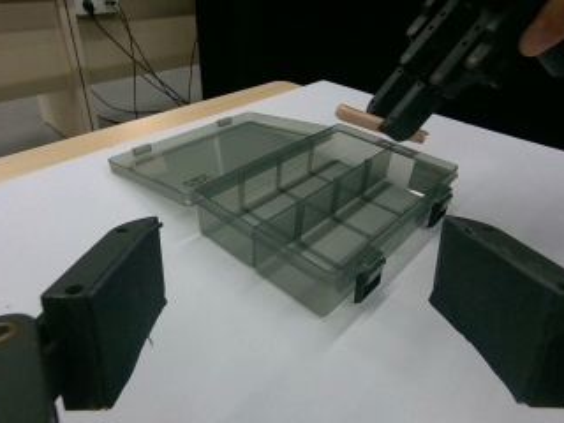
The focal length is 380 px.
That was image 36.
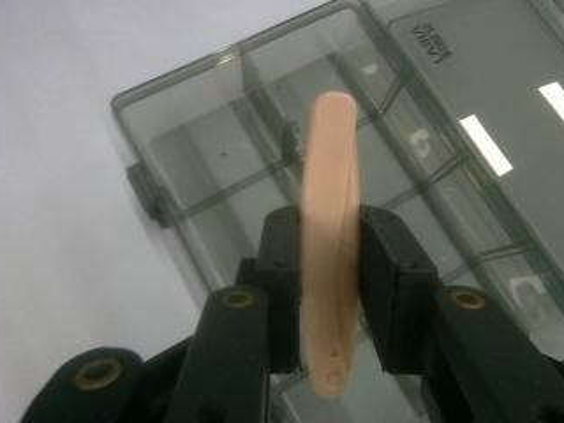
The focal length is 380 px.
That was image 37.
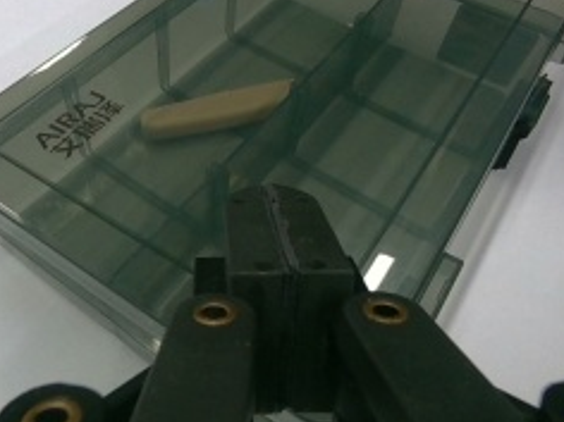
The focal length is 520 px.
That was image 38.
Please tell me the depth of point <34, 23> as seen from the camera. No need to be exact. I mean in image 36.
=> 134 cm
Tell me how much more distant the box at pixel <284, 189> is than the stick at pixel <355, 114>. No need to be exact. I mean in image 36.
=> 10 cm
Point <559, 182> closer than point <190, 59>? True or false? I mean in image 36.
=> true
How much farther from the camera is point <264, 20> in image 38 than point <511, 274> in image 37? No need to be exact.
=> 7 cm
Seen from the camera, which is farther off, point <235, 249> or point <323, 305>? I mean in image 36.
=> point <235, 249>
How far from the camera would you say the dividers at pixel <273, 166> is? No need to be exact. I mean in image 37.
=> 21 cm
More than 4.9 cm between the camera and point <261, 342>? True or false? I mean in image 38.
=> true
